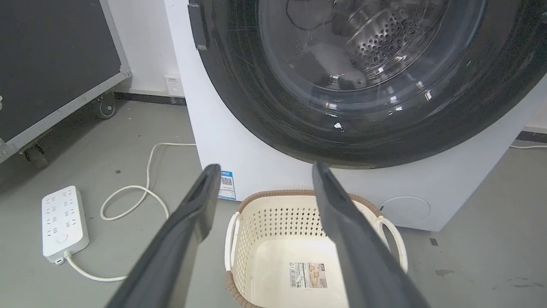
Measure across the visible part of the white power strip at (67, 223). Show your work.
Real span ~ 11.6 cm
Edge pixels: (41, 228), (85, 220)
Span in the image = sqrt((85 - 41)**2 + (228 - 220)**2) = 45 px
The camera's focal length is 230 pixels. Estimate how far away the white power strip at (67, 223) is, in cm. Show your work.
Distance from the camera = focal length * real span / span in the image = 230 * 11.6 / 45 = 59.3 cm
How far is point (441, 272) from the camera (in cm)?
52.3
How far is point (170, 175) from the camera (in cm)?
77.8
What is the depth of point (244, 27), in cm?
34.8
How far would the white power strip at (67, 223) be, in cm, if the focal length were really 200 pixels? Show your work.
Distance from the camera = focal length * real span / span in the image = 200 * 11.6 / 45 = 51.6 cm
